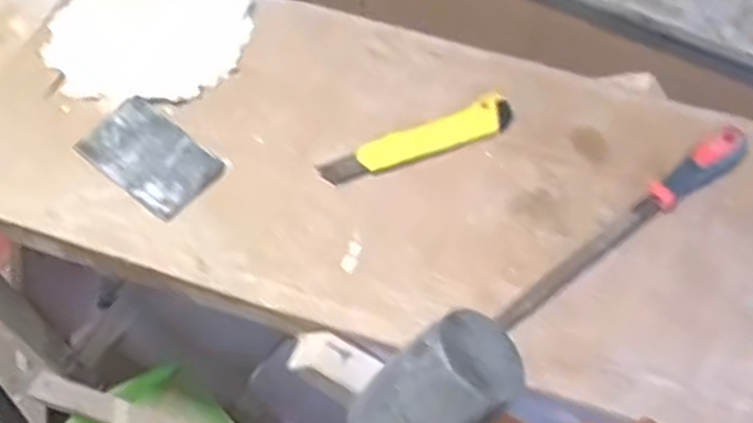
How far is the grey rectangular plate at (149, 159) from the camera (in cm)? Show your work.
Opposite edges: (104, 118), (198, 195)
True span ≈ 10.8 cm
Span in pixels = sqrt((198 - 104)^2 + (195 - 118)^2) = 122 px
Focal length ≈ 760 px
Distance = focal length * true span / span in pixels = 760 * 10.8 / 122 = 67.3 cm
